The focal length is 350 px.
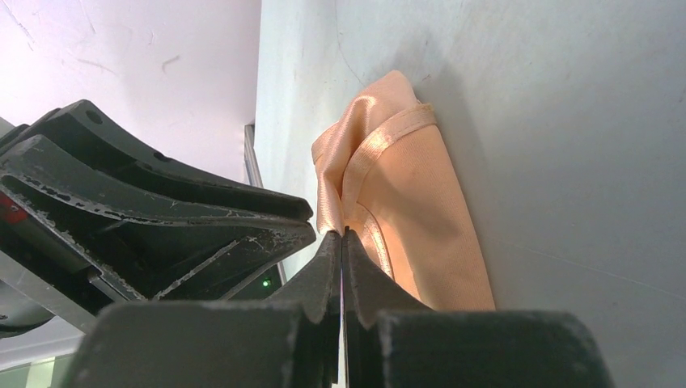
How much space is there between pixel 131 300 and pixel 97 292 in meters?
0.014

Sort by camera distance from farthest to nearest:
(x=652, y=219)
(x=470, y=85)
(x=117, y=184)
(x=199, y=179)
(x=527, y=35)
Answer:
(x=199, y=179) > (x=117, y=184) > (x=470, y=85) > (x=527, y=35) > (x=652, y=219)

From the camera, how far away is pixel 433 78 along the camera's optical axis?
13.4 centimetres

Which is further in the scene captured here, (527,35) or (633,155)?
(527,35)

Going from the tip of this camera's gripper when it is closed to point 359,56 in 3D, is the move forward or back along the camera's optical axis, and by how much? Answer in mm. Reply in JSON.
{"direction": "forward", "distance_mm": 41}

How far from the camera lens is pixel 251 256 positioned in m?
0.176

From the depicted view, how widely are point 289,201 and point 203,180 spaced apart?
0.045m

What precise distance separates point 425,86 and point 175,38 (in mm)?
492

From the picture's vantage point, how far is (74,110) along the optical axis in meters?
0.149

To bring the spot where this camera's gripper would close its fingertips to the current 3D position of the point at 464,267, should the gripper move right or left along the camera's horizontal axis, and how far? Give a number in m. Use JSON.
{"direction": "right", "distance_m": 0.040}

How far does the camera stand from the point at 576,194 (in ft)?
0.284

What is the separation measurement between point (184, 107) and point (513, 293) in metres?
0.608

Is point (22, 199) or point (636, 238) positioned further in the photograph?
point (22, 199)

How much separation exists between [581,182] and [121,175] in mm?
176

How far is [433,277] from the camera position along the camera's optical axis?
0.117m

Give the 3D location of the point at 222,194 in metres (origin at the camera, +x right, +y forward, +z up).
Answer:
(-0.062, 0.176, 0.000)

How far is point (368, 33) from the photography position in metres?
0.178

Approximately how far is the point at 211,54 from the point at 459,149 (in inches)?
20.53

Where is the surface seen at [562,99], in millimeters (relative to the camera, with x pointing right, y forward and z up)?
(55, 87, 24)

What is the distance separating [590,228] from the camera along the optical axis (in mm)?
84

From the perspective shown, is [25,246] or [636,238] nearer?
[636,238]

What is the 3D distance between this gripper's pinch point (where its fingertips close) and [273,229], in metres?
0.041

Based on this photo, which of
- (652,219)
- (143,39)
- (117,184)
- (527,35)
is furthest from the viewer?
(143,39)

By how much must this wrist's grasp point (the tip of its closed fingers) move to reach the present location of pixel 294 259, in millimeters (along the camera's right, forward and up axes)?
(-58, 255, -58)

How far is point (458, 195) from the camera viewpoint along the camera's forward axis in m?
0.116

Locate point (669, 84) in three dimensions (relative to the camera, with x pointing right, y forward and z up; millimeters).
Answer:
(63, 67, 21)

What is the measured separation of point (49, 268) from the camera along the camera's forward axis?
134 millimetres
